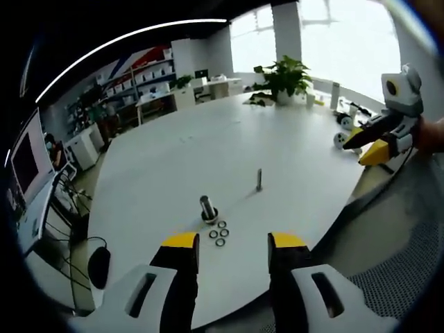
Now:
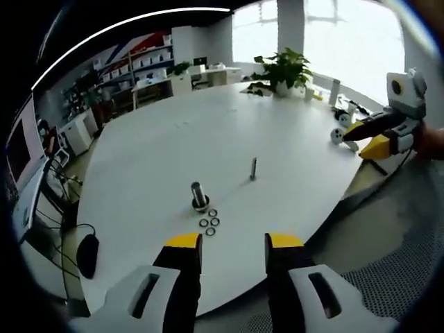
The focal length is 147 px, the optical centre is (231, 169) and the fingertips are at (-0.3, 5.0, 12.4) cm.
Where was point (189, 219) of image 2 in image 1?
[199, 231]
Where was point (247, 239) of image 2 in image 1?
[255, 248]
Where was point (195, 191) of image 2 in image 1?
[204, 204]
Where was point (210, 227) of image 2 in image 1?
[220, 238]
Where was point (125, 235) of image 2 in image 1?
[136, 247]
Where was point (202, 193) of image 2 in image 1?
[211, 206]
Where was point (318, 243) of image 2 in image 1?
[327, 249]
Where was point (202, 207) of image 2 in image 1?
[212, 219]
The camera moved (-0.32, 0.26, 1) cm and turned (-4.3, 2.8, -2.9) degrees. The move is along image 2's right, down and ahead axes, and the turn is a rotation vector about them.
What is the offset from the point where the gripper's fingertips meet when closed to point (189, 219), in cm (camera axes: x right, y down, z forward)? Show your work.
Match in image 1: (199, 231)
Lens distortion: small
With the camera's turn undone = (199, 231) rotated by (4.3, -2.8, 2.9) degrees = (190, 217)
Disparity in y = 217 - 219 = -2 px, too small to triangulate
Estimated depth: about 26.9 cm
Right of the camera: about -8.2 cm
Down from the camera: about 9.8 cm
From the fingertips = (right, down, depth) - fingertips = (-8.2, 9.8, 26.9) - (-0.3, 5.0, 12.4) = (-7.9, 4.8, 14.5) cm
Between the fingers? no
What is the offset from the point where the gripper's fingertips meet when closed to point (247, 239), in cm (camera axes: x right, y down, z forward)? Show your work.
Match in image 1: (255, 248)
Lens distortion: too large to triangulate
Estimated depth: about 23.9 cm
Right of the camera: about 2.8 cm
Down from the camera: about 12.4 cm
From the fingertips = (right, down, depth) - fingertips = (2.8, 12.4, 23.9) - (-0.3, 5.0, 12.4) = (3.1, 7.4, 11.5) cm
Between the fingers? no
